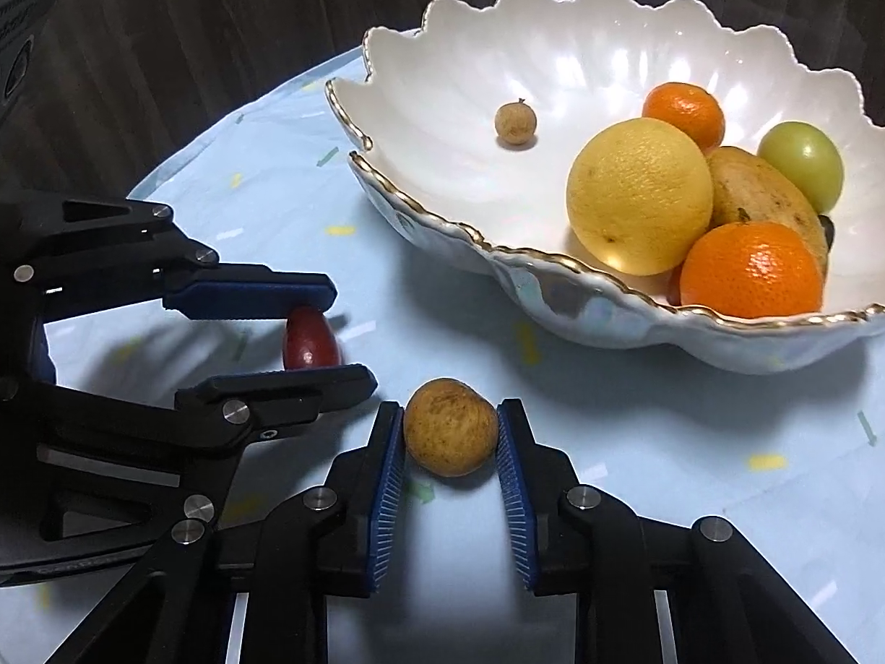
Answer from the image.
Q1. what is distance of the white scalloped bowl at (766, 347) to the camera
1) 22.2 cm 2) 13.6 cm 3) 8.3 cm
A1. 3

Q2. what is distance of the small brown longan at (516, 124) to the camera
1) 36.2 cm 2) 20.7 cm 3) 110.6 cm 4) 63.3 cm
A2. 2

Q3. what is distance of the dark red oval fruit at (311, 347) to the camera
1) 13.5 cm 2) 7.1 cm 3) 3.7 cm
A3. 1

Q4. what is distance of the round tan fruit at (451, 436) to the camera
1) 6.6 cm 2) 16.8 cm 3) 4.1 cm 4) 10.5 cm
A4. 4

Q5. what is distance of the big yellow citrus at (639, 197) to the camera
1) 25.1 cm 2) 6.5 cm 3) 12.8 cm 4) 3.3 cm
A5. 3

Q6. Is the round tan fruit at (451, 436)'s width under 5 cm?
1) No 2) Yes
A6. 2

